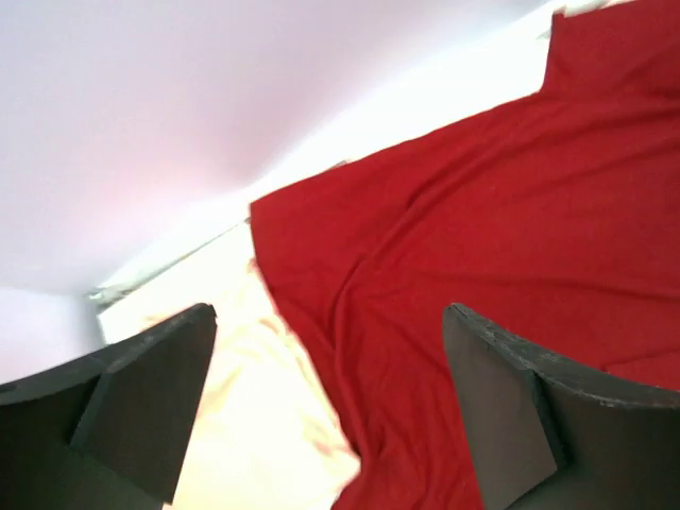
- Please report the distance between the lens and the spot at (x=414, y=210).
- 48.5 centimetres
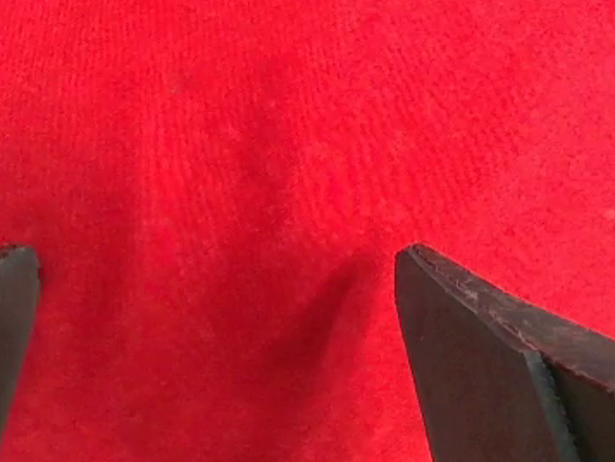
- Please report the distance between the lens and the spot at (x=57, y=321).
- 15.1 centimetres
